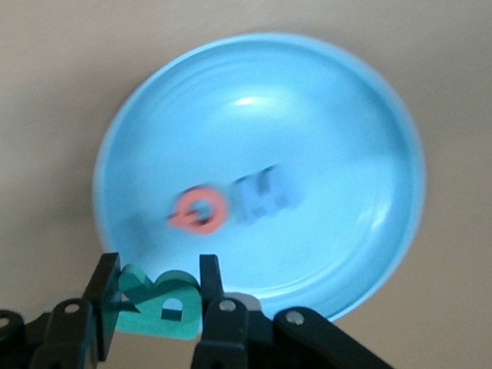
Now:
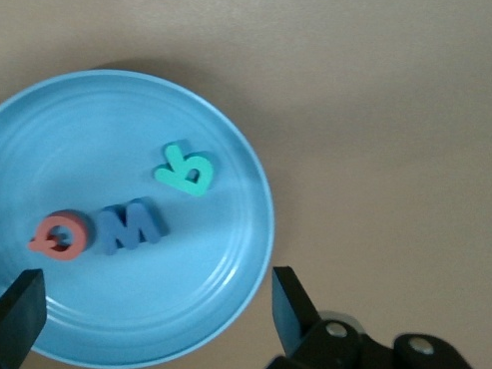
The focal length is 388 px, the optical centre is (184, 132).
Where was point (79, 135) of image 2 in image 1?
[209, 109]
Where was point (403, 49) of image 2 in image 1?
out of view
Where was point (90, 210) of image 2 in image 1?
[224, 183]
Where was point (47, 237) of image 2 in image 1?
[186, 213]
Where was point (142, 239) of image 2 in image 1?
[278, 206]
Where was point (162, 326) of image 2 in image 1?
[304, 293]
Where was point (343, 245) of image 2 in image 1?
[482, 195]
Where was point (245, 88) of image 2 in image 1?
[367, 44]
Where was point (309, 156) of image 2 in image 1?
[438, 105]
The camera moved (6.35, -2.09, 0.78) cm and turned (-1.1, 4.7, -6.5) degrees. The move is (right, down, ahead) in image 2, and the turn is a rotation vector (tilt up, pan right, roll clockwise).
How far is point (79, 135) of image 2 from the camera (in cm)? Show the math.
Match in image 1: (209, 109)
Lens distortion: small
Without the rotation = (209, 109) rotated by (1.1, -4.7, 6.5) degrees = (180, 103)
Shift in x = 180 - 79 = 101 px
Pixels from centre = 180 - 184 = -4 px
Depth = (focal length · move right - pixels from centre · move ahead) / shift = (388 · 6.35 - (-4) · 0.78) / 101 = (2463.8 - (-3.12)) / 101 = 2466.92 / 101 = 24.4 cm
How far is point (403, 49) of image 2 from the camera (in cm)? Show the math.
Match in image 1: out of view, so can't triangulate
Depth by eye ≈ 24.3 cm
